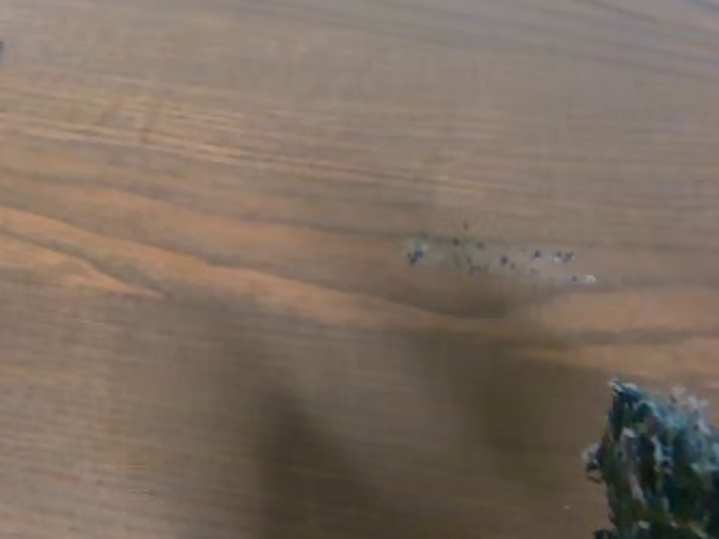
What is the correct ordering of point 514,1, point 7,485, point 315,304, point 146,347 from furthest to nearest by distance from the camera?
1. point 514,1
2. point 315,304
3. point 146,347
4. point 7,485

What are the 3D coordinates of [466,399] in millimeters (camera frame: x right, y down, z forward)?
(38, 48, 275)

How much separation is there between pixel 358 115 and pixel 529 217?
9.4 centimetres

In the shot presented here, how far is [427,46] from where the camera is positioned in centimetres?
39.0

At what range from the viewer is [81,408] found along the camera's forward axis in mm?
245

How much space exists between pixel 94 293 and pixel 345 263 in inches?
4.12

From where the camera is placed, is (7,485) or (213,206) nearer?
(7,485)

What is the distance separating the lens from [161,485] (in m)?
0.24

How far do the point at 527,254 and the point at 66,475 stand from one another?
0.677 ft

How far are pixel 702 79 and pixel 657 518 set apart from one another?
0.37 metres

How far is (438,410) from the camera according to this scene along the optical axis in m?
0.27

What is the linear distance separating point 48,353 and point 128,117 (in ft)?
0.42

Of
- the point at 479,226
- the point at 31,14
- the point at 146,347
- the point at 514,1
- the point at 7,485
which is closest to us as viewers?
the point at 7,485

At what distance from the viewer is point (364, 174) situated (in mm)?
330

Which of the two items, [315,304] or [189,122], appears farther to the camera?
[189,122]

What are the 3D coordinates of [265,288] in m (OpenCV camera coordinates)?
(-0.039, 0.008, 0.286)

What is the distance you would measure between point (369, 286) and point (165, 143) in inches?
4.66

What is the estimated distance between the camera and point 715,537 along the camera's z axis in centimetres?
8.3

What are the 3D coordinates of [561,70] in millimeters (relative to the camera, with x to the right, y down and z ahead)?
(107, -107, 393)

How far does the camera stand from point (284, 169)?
0.32 meters

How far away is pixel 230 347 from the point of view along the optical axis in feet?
0.88

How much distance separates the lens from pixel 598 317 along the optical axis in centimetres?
30.6

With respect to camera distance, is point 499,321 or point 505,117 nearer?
point 499,321
